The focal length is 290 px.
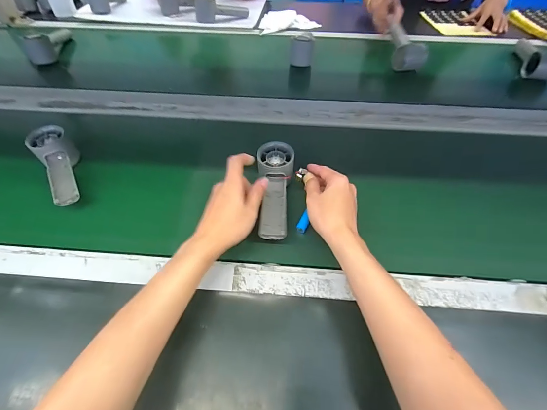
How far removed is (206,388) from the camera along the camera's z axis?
309 mm

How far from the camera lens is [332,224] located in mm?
343

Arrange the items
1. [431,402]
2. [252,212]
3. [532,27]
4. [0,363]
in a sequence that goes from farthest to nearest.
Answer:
1. [532,27]
2. [0,363]
3. [252,212]
4. [431,402]

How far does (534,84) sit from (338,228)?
0.686m

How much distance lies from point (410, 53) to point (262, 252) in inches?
22.28

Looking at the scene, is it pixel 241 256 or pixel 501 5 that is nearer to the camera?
pixel 241 256

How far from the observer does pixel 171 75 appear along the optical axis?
1003mm

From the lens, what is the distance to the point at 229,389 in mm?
309

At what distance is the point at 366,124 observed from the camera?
584mm

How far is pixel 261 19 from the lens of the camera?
2.806 ft

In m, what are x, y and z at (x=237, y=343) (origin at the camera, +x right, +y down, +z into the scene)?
(-0.043, 0.162, 0.335)

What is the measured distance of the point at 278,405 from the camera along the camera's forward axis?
0.301m

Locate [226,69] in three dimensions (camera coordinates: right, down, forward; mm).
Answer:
(-184, -532, 1127)

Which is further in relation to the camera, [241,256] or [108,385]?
[241,256]

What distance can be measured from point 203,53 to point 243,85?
29.9 centimetres

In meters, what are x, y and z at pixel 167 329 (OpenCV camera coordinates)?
(-0.103, 0.122, 0.281)

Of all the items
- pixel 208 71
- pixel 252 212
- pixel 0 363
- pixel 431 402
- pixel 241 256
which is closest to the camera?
pixel 431 402

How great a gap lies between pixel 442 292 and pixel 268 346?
22.9cm

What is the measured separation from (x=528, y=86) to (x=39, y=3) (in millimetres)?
1362

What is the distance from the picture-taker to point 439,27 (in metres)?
0.837

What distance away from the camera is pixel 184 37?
0.923m

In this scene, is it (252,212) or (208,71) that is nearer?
(252,212)

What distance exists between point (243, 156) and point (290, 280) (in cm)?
18.0
